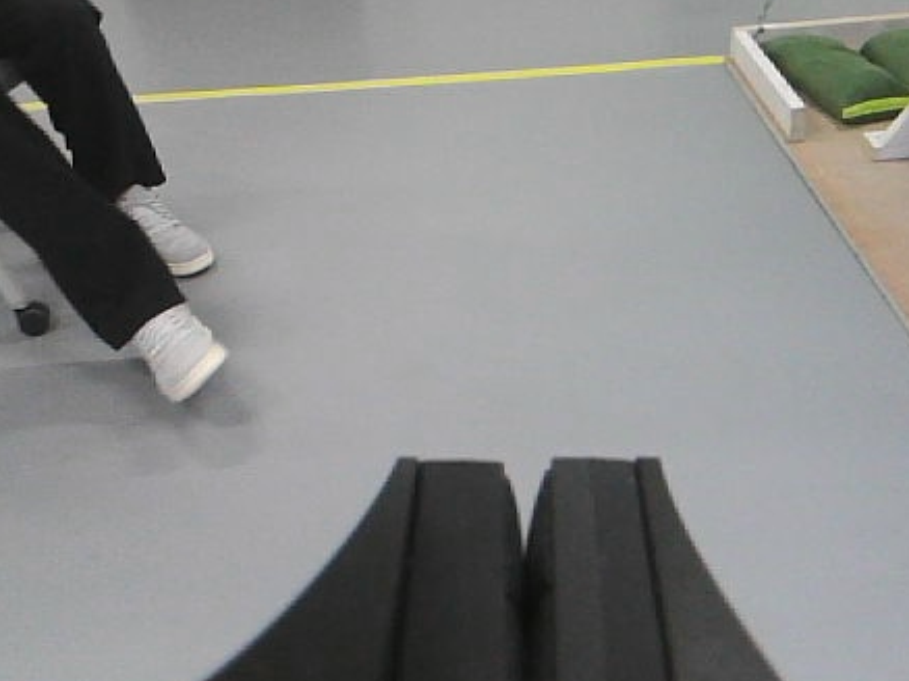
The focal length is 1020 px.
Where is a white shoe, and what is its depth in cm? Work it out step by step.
Pixel: (179, 349)
Edge pixels: (152, 320), (203, 383)
Size in pixels = sqrt((203 - 152)^2 + (383 - 320)^2) = 81 px
Real size: about 12.5 cm
Distance from the camera = focal length * real size / size in pixels = 1020 * 12.5 / 81 = 157.4 cm
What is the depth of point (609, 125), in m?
2.397
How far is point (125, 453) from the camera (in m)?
1.504
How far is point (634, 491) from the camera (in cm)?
14.7
